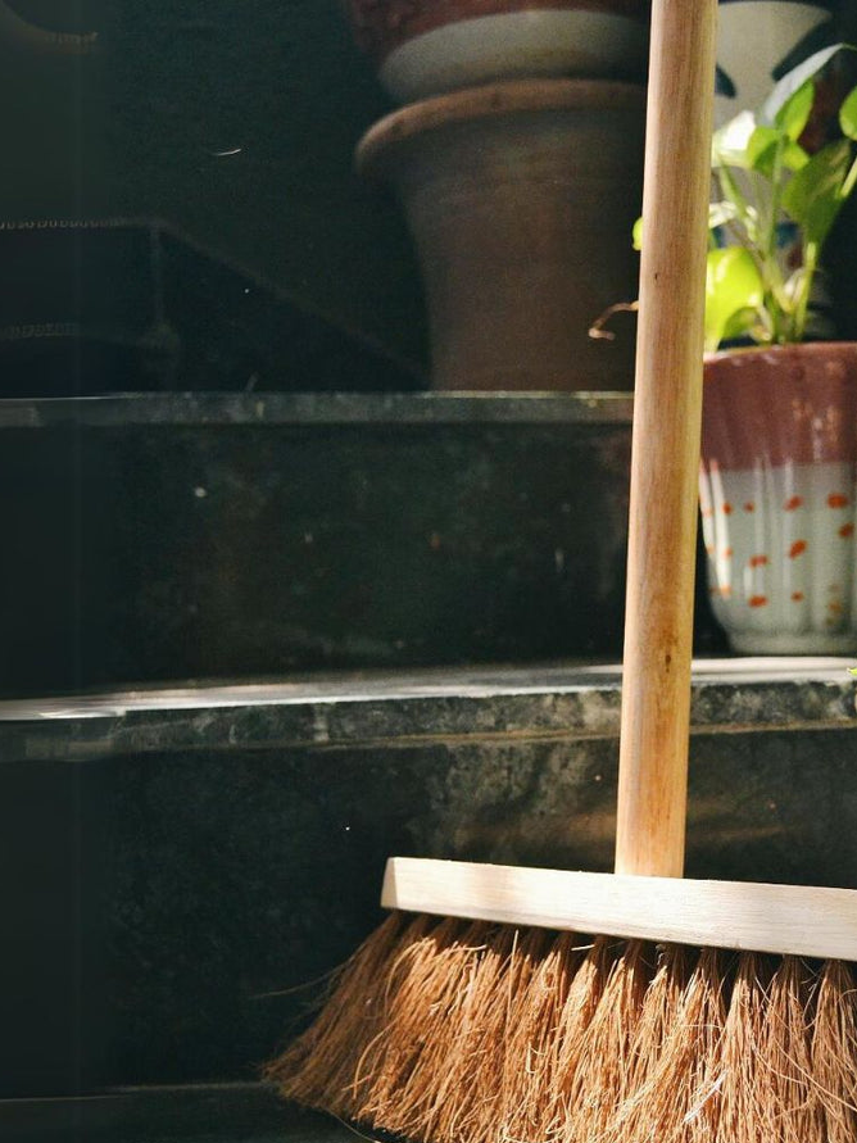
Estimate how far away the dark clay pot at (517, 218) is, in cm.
132.0
